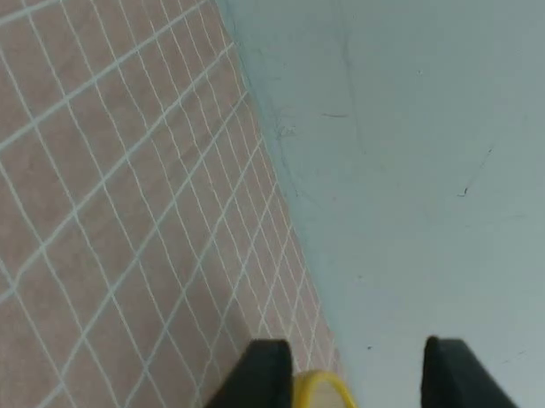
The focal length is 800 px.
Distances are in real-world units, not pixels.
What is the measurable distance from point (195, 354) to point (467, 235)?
0.374 metres

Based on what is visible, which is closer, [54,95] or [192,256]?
[54,95]

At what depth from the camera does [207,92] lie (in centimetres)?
61.2

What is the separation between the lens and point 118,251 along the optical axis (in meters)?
0.401

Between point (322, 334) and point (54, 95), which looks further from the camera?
point (322, 334)

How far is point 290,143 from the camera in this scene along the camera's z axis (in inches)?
29.97

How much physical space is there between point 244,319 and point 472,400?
1.570 feet

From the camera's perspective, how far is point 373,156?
2.466 feet

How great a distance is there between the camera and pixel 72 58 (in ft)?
1.322

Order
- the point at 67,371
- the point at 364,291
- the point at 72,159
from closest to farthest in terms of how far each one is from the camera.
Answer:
the point at 67,371, the point at 72,159, the point at 364,291

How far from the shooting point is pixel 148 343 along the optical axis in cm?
40.6

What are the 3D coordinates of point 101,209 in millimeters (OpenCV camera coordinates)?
(-82, 3, 393)

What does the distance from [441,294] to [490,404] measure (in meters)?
0.706

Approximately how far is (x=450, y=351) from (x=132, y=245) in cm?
32.2

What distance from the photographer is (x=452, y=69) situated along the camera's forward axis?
70.3cm

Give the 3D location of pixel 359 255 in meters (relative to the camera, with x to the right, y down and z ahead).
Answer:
(0.087, 0.052, 0.790)

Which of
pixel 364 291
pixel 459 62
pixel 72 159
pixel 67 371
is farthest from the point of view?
pixel 364 291

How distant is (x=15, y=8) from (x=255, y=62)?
387mm

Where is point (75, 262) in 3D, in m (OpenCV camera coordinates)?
(-0.086, 0.026, 0.358)

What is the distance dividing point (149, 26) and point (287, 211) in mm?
298

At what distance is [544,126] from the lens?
699mm

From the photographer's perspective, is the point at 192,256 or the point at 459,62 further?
the point at 459,62

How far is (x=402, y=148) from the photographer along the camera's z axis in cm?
74.1
